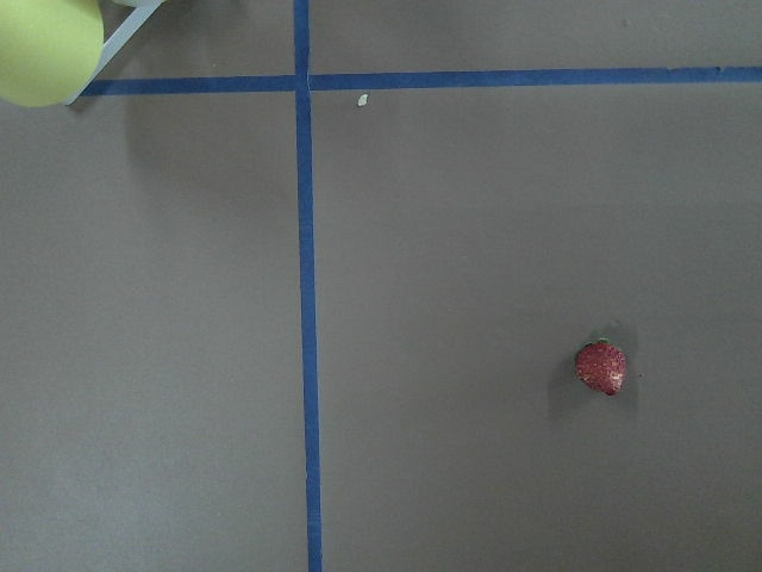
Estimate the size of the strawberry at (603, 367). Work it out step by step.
True size ≈ 3.1 cm
Endpoints: (580, 350), (622, 381)
Apparent size = √((622 − 580)² + (381 − 350)²) = 52 px
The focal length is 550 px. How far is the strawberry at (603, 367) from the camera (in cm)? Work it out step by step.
Distance from the camera = focal length × true size / apparent size = 550 × 3.1 / 52 = 32.8 cm
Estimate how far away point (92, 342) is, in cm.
37.9
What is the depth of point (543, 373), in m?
0.373
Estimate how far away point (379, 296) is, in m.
0.370
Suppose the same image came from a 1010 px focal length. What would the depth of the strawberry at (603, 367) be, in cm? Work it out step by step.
Distance from the camera = focal length × true size / apparent size = 1010 × 3.1 / 52 = 60.2 cm
